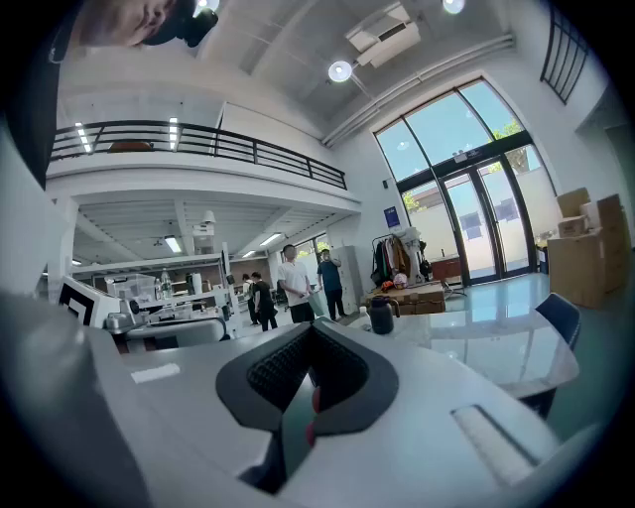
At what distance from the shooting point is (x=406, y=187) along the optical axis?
2.92 metres

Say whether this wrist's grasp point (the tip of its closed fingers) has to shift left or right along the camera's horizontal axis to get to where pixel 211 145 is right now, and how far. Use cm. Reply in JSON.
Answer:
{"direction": "left", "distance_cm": 155.3}

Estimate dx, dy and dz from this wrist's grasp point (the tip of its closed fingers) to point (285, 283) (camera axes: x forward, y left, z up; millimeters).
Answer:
(1823, 392, -373)

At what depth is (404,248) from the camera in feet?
9.10

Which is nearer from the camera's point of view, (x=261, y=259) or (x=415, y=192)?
(x=415, y=192)

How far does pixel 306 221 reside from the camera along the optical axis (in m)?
4.26

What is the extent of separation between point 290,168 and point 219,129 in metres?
1.43

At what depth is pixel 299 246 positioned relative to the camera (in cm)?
566.8

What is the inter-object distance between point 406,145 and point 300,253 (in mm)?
4689

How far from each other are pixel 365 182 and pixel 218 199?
321.0 centimetres

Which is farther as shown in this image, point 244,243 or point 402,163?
point 244,243

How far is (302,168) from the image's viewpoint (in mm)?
2802

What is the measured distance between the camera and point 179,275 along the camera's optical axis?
4.33 meters

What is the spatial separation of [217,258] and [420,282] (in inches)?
126.28

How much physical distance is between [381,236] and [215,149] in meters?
3.50

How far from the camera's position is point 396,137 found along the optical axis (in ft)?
9.44

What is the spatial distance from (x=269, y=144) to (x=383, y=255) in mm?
3035

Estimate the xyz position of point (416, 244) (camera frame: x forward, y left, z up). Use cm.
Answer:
(254.8, -190.8, 11.9)

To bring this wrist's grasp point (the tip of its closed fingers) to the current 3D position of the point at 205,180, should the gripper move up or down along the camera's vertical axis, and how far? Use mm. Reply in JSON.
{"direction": "up", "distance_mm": 878}

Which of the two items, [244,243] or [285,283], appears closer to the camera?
[285,283]

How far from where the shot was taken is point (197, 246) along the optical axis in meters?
1.37

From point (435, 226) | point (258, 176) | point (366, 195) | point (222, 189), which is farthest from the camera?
point (366, 195)

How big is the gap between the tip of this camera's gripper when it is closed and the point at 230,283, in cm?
164.1

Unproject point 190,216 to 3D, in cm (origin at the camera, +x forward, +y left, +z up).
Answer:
(223.3, 227.7, 61.8)

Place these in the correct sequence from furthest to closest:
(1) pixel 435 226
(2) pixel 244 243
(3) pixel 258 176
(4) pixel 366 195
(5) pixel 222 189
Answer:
1. (2) pixel 244 243
2. (4) pixel 366 195
3. (1) pixel 435 226
4. (3) pixel 258 176
5. (5) pixel 222 189

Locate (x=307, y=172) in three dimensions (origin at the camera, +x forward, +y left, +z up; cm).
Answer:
(298.7, 18.2, 167.6)

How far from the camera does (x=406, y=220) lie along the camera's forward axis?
9.436 ft
